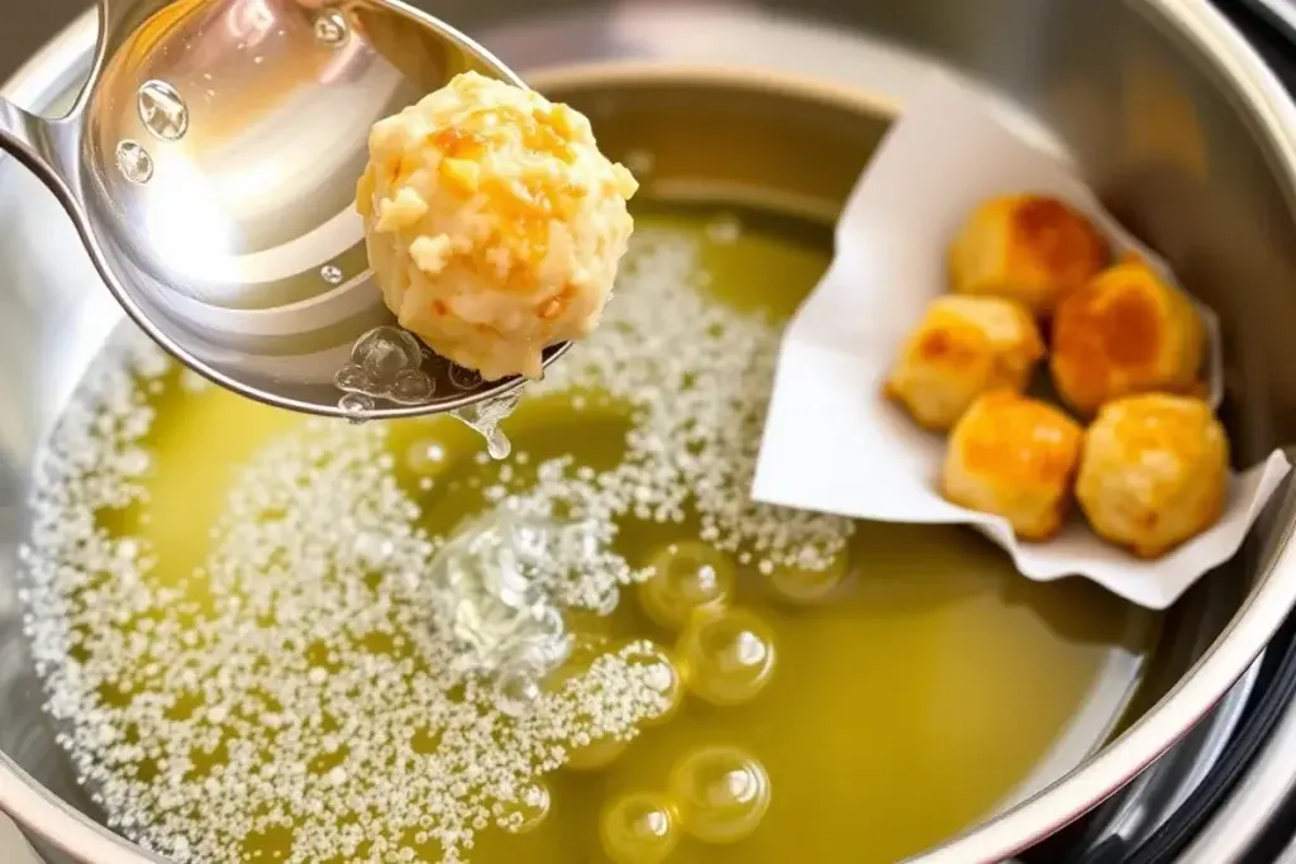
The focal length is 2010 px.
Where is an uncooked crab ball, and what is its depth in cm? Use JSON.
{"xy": [494, 223], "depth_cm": 26.3}
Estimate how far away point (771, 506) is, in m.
0.331
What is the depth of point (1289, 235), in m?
0.316
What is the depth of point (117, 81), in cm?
28.5
